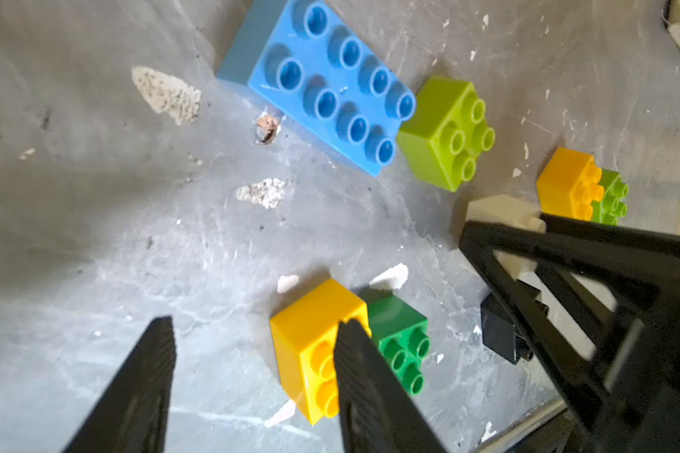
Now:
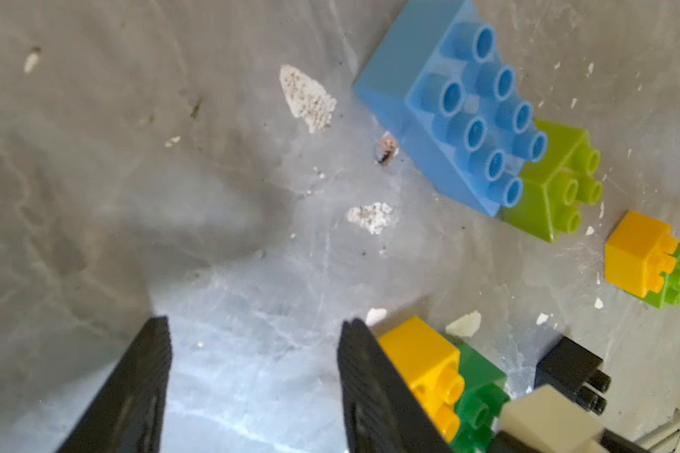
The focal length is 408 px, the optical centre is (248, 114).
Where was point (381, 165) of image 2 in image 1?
[264, 143]
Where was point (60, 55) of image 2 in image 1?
out of view
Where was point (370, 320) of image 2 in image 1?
[281, 287]
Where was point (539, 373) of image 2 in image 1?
[485, 313]
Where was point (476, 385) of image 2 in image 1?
[395, 333]
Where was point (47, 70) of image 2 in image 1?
out of view
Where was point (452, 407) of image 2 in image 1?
hidden
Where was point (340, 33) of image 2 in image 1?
[192, 28]
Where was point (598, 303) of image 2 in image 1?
hidden
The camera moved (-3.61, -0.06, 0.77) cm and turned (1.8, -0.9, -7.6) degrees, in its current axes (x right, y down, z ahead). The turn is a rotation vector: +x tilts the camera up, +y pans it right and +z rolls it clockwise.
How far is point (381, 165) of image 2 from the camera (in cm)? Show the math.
Same point in image 1: (264, 143)
Lens distortion: small
Without the rotation = (264, 143) rotated by (-1.8, 0.9, 7.6) degrees = (266, 158)
Disparity in x = 266 - 381 = -115 px
Pixels from centre = 266 - 248 = 18 px
Depth = (focal length * move right - pixels from centre * move ahead) / disparity = (408 * (-3.61) - 18 * 0.77) / (-115) = (-1472.88 - 13.86) / (-115) = -1486.74 / (-115) = 12.9 cm
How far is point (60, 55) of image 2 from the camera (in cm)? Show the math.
Same point in image 1: out of view, so can't triangulate
Depth by eye ~ 7.7 cm
